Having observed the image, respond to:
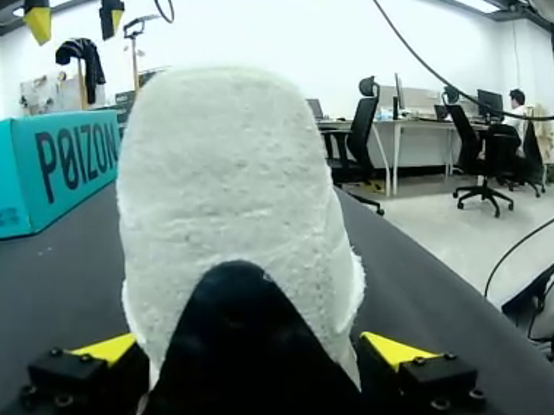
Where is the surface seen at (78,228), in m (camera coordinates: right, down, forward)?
(-0.244, 0.022, 0.323)

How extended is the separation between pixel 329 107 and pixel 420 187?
1.348m

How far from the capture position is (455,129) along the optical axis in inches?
123.83

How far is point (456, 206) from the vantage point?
2.582m

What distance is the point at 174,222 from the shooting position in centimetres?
6.6

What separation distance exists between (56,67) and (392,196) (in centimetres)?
387.6

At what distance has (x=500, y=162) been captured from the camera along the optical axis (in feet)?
6.931

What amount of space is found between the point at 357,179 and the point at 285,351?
90.28 inches

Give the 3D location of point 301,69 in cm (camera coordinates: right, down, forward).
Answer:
(28.3, -146.2, 303.3)

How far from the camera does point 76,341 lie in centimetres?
13.5

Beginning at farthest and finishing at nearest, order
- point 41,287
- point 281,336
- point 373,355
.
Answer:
point 41,287, point 373,355, point 281,336

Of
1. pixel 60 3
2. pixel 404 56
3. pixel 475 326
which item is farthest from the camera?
pixel 404 56

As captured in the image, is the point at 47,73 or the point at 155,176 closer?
the point at 155,176

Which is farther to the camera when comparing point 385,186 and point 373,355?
point 385,186

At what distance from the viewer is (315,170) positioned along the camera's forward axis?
0.071 metres

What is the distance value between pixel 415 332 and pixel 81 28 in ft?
12.416

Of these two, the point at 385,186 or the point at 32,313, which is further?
the point at 385,186

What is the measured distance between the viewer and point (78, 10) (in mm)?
2370

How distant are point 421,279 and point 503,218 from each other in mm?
2828

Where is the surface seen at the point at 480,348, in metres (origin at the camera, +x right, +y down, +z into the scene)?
(0.103, 0.067, 0.117)

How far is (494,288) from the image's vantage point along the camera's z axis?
4.346ft

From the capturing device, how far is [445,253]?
1761 millimetres

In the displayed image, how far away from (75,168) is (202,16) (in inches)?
117.86
